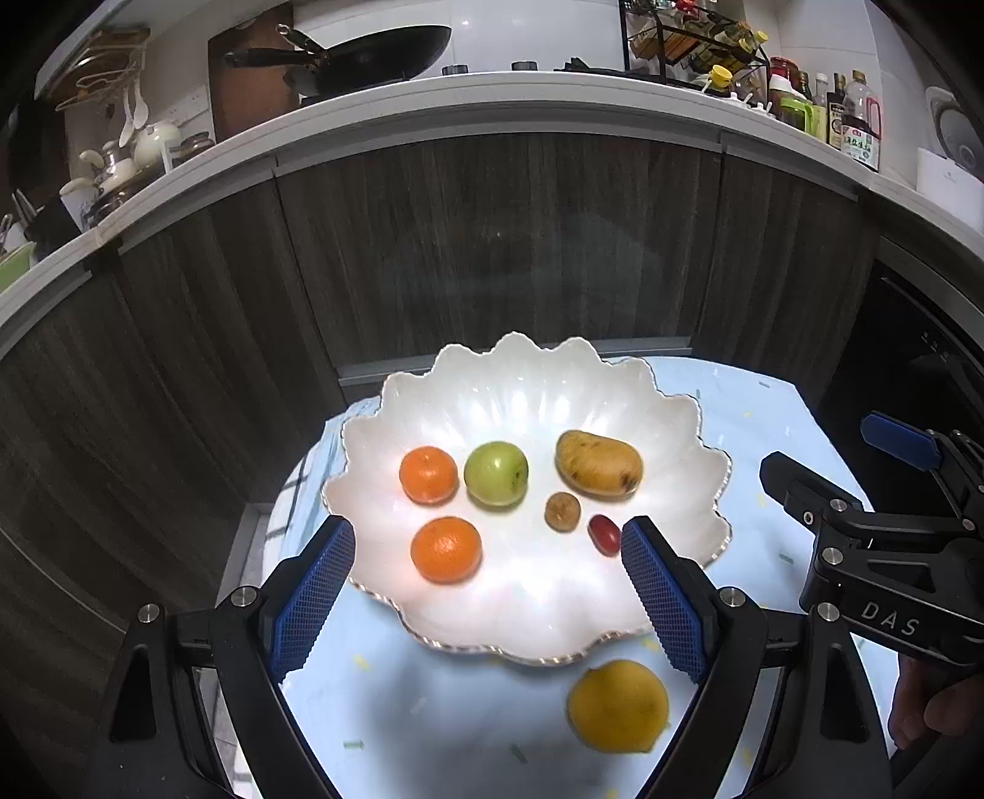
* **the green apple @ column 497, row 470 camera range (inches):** 10.6
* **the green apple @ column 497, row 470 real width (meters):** 0.047
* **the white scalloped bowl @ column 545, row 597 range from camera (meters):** 0.232
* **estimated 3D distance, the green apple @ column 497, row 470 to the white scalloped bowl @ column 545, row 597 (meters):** 0.096
